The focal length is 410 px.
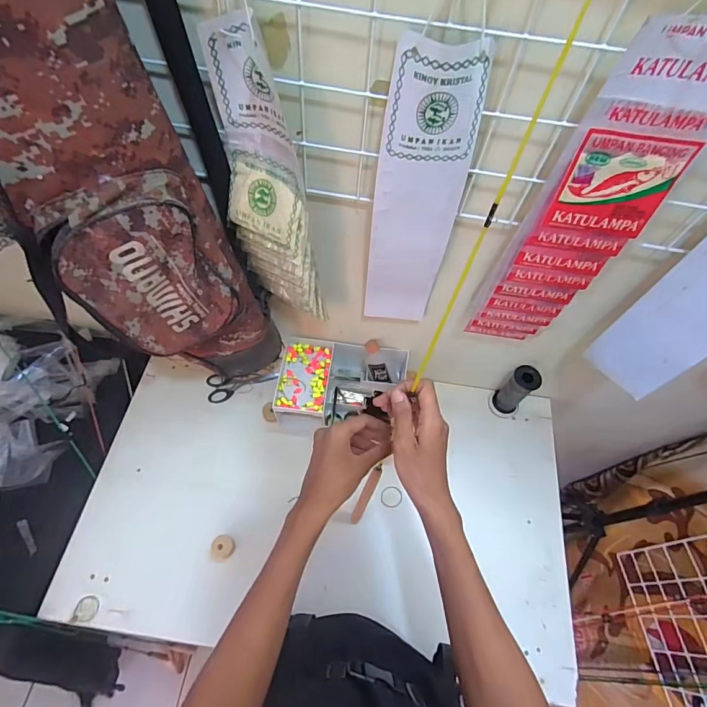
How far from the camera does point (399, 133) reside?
0.380m

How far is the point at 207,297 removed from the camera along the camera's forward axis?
0.517 metres

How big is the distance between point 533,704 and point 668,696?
0.742 metres

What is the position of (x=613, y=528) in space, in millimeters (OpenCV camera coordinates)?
(678, 456, 1073)

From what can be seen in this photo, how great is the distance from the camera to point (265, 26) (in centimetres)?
34.9

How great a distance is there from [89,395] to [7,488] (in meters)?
0.185

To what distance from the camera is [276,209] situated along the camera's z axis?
0.450m

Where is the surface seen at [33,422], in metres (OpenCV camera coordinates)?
(-0.564, 0.122, 0.724)

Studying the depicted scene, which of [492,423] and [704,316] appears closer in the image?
[704,316]

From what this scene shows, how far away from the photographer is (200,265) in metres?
0.475

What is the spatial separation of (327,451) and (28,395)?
2.014 ft

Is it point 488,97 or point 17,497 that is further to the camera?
point 17,497

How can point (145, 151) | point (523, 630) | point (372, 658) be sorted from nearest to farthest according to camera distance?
point (145, 151) < point (372, 658) < point (523, 630)

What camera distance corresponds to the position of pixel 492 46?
1.062 feet

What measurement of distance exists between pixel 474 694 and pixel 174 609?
19.27 inches

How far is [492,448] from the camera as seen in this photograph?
0.769 m

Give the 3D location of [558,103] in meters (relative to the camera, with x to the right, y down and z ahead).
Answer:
(0.183, -0.224, 0.367)

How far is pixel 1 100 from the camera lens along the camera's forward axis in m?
0.303

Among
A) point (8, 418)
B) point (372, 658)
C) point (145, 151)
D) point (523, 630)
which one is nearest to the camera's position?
point (145, 151)

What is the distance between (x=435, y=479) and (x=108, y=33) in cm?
46.4

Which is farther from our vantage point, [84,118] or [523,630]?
[523,630]

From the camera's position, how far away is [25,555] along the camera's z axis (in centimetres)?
64.3

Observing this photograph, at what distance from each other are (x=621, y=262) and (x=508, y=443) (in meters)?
0.381
